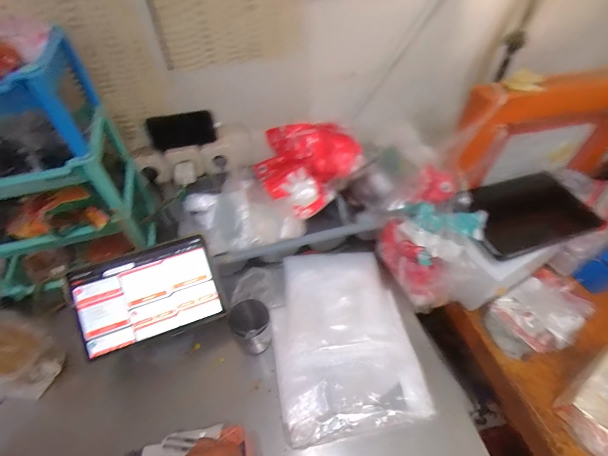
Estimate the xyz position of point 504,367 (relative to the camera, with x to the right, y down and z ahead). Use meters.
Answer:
(0.397, 0.275, 0.648)

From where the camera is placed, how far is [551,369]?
25.44 inches

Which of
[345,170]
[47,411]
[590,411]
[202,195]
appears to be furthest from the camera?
[345,170]

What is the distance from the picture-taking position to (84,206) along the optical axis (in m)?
0.644

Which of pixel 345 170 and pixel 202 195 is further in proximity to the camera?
pixel 345 170

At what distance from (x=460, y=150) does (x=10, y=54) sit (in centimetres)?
76.3

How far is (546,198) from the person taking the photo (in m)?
0.700

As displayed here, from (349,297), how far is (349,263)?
8.5 centimetres

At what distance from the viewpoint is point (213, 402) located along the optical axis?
605 millimetres

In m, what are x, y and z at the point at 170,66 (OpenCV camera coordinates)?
(-0.295, -0.357, 0.723)

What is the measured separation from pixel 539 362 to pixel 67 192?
38.21 inches

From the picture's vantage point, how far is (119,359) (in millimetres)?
649

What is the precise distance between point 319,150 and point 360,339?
504mm

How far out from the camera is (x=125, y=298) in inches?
24.15

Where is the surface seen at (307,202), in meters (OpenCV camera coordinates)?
(0.009, -0.060, 0.789)

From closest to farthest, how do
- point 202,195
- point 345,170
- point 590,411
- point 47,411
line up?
point 590,411 < point 47,411 < point 202,195 < point 345,170

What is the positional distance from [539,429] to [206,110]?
0.927m

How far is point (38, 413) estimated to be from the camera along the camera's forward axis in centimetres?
58.3

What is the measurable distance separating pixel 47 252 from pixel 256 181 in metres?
0.514

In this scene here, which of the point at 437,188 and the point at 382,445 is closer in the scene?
the point at 382,445

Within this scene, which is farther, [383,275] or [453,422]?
[383,275]

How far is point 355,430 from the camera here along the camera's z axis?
543mm

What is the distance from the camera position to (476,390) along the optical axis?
1149mm
